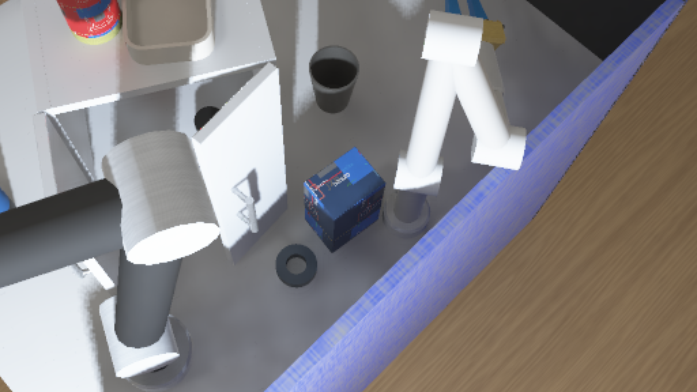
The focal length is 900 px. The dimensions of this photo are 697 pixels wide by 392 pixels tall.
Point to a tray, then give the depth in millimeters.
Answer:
(168, 11), 1009 millimeters

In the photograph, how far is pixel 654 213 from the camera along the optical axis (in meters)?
2.254

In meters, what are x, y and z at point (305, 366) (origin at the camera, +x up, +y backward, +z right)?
(-0.208, -1.106, -0.053)

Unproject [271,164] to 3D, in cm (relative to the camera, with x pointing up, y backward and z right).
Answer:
(4.3, -120.8, -10.4)

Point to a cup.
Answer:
(334, 74)

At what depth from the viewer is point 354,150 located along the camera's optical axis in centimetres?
129.7

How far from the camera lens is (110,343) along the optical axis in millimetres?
1173

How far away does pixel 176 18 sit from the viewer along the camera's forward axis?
100.7cm

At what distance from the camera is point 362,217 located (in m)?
1.355

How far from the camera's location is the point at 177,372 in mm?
1307

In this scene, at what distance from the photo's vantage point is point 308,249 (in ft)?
4.579

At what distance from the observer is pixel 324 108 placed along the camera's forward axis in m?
1.483

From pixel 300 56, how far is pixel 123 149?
30.88 inches
